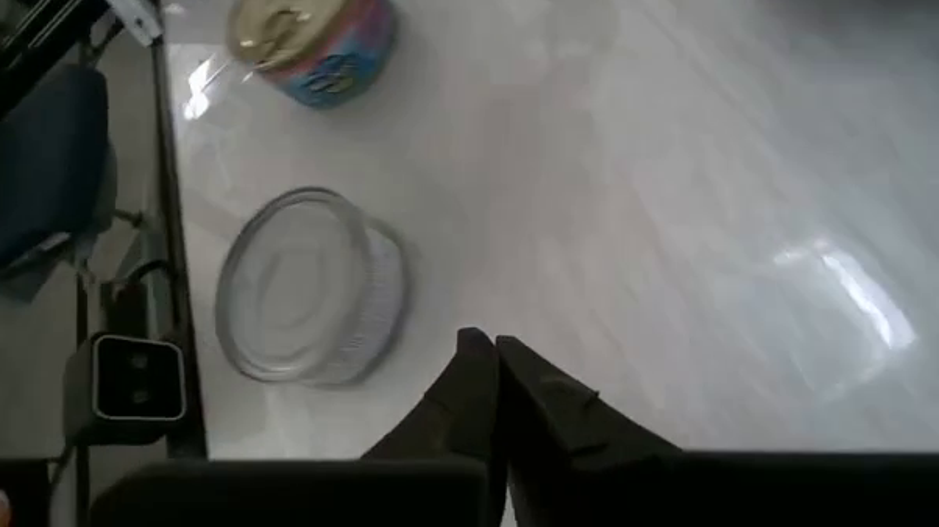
In the camera image, does the lid at <292, 282> fail to be on the gripper's right?
Answer:
Yes.
If I widen the canvas only on the side where the lid at <292, 282> lies relative to the gripper, do I extend the right or left edge?
Answer:
Left.
